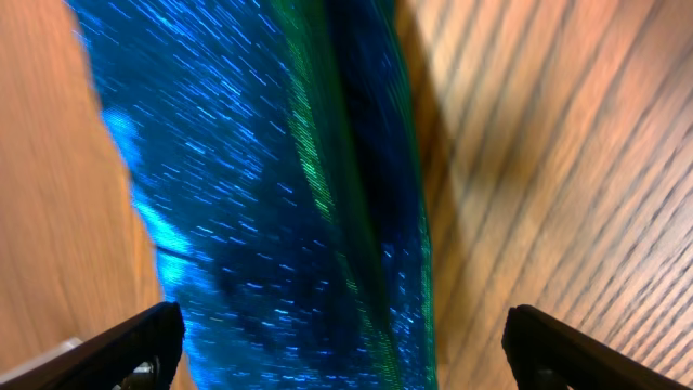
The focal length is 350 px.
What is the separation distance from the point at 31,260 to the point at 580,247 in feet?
1.60

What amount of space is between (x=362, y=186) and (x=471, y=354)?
92 mm

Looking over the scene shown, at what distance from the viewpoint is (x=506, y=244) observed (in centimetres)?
13.5

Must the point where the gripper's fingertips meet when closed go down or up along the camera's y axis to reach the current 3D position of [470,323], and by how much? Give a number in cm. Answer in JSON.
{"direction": "down", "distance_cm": 2.2}

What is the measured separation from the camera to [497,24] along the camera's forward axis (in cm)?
11.1

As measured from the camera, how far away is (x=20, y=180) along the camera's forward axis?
0.32 meters

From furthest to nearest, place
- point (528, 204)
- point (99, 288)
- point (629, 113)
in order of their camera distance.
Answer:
point (99, 288) > point (528, 204) > point (629, 113)

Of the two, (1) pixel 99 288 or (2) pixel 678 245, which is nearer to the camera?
(2) pixel 678 245

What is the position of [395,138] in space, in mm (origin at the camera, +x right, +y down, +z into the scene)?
(20, -21, 136)

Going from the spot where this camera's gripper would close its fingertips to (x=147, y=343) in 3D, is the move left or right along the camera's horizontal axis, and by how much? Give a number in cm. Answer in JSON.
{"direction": "left", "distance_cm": 4.4}

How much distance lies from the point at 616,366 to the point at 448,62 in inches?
3.85

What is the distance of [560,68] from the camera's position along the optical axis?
0.353 ft

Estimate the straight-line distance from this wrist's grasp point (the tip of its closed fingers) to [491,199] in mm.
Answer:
74

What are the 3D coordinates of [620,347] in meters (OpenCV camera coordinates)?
(0.102, 0.057, 0.128)

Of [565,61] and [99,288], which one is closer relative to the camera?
[565,61]

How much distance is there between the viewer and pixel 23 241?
0.36 metres

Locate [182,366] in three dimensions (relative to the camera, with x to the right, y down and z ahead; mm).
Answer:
(-137, 147, 296)

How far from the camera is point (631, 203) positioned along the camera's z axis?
0.11m

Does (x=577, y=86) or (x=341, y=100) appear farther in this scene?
(x=341, y=100)

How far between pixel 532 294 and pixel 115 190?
0.870 feet

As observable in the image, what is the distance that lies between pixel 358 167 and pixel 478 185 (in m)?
0.05

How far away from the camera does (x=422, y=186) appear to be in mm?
141

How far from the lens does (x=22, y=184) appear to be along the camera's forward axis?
1.042 feet

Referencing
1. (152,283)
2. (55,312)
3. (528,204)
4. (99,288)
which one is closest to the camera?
(528,204)

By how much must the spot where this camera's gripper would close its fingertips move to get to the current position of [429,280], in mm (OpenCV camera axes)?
(38, 3, 59)

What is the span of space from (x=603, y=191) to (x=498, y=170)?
1.28 inches

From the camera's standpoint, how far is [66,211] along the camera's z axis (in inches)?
11.65
